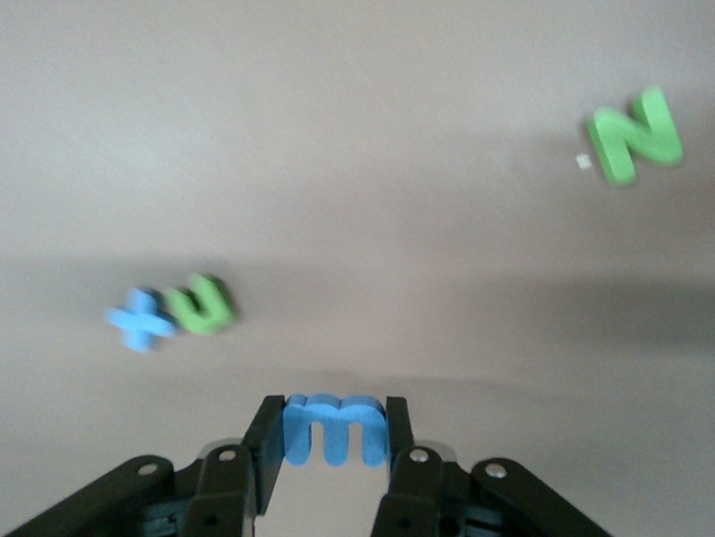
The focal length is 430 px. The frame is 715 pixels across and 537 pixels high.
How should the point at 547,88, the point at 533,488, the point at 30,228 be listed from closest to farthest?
the point at 533,488
the point at 547,88
the point at 30,228

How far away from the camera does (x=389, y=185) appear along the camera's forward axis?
0.198 metres

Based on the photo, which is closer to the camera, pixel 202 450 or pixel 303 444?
pixel 303 444

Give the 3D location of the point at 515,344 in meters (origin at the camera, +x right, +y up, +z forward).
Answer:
(0.072, -0.033, 0.202)

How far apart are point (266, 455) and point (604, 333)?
0.159 m

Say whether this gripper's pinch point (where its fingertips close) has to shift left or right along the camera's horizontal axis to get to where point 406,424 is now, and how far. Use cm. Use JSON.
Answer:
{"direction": "right", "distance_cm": 2.5}

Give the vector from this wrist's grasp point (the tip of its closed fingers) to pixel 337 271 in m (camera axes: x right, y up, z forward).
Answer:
(-0.001, 0.063, 0.040)

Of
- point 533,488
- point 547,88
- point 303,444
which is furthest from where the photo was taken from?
point 547,88

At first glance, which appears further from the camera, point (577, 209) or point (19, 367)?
point (19, 367)

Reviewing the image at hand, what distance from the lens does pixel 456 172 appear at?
0.195m

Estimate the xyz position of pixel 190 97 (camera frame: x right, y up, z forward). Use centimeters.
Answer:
(-7.9, 8.1, 20.0)

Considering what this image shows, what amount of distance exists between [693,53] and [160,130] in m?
0.238

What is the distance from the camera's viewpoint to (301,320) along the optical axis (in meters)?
0.208

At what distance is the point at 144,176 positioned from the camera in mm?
206

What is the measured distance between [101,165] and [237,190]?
0.068 metres

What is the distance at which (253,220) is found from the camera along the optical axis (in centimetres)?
20.4

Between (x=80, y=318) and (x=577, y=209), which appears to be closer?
(x=577, y=209)

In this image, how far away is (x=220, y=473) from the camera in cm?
10.8

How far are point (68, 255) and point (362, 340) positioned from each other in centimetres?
15.2

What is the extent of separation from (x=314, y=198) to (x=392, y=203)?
36 millimetres

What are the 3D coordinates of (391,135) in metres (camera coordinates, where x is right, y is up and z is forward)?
(0.014, 0.062, 0.195)

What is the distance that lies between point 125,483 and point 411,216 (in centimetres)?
14.6

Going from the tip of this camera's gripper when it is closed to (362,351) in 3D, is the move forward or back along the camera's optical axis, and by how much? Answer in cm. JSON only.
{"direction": "forward", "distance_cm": 4.4}

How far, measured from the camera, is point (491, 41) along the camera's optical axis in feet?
0.616

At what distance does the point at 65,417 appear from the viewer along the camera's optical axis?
22.3cm

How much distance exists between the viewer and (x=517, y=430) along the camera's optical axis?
0.678 ft

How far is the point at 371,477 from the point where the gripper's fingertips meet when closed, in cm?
6.6
